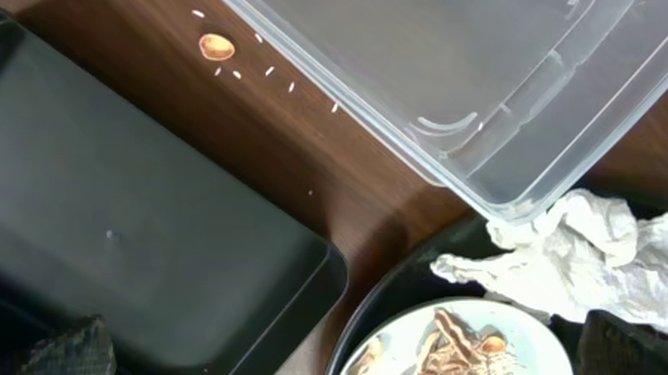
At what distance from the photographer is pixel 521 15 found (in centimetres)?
30.0

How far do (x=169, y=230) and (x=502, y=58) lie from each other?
246mm

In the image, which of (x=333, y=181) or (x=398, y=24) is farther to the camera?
(x=333, y=181)

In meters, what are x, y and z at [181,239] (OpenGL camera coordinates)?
(-0.102, -0.035, -0.328)

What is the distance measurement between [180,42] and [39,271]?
181mm

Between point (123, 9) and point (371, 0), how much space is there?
149 mm

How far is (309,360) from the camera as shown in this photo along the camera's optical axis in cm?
36.4

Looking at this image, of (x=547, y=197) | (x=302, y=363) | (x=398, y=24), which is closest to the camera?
(x=547, y=197)

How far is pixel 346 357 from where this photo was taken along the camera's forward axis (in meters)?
0.34

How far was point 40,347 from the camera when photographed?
0.258 ft

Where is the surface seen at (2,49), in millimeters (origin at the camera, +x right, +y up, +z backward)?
(-196, 82, -286)

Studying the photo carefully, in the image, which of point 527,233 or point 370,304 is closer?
point 527,233

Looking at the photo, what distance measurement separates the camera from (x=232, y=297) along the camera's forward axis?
13.47 inches

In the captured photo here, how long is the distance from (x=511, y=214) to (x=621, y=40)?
146 millimetres

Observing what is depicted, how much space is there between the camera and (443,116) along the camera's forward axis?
1.027 ft

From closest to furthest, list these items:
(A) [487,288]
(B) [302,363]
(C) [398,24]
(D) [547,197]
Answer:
1. (D) [547,197]
2. (C) [398,24]
3. (A) [487,288]
4. (B) [302,363]

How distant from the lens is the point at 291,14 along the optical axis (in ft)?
0.95

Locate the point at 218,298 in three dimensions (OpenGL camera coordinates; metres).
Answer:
(-0.080, -0.077, -0.342)

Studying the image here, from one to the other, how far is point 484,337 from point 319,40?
0.803 ft

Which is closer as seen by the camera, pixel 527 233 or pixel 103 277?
pixel 527 233

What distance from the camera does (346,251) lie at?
1.119 ft

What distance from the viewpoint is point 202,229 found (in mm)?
327

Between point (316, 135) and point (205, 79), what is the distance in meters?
0.08
